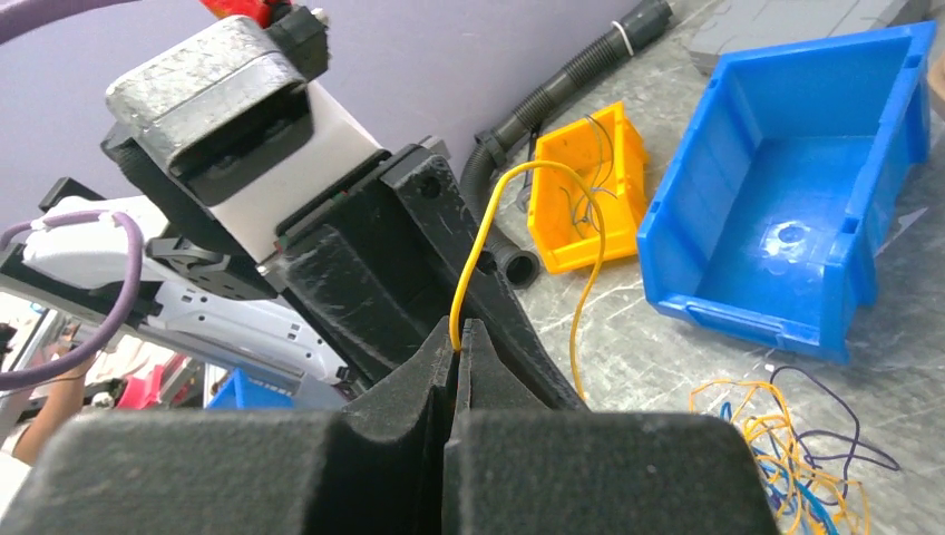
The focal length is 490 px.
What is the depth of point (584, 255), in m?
0.54
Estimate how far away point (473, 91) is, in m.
0.77
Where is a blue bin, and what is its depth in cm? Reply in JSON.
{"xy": [766, 225], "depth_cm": 46.1}
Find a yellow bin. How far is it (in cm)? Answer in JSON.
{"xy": [595, 145], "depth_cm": 61.5}
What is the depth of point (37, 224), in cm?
37.3
